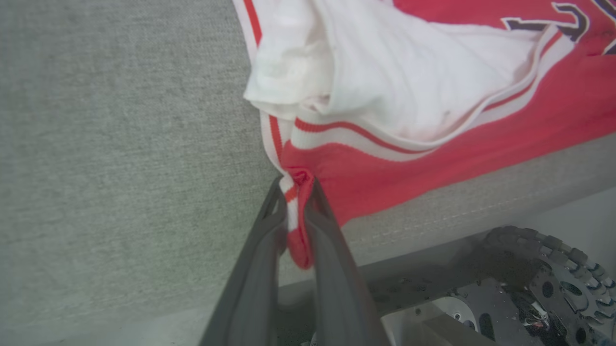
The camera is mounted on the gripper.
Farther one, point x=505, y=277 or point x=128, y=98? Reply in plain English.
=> In this photo, of point x=505, y=277 and point x=128, y=98, the more distant one is point x=505, y=277.
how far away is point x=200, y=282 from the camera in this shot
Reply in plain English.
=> Point x=200, y=282 sits 113 mm from the camera.
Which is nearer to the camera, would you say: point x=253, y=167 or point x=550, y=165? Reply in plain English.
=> When point x=253, y=167 and point x=550, y=165 are compared by distance to the camera, the closer is point x=253, y=167.
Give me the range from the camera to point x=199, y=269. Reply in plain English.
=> The camera is separated from point x=199, y=269 by 110 mm.
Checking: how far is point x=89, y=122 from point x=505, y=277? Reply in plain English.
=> Between point x=89, y=122 and point x=505, y=277, the distance is 544 mm.
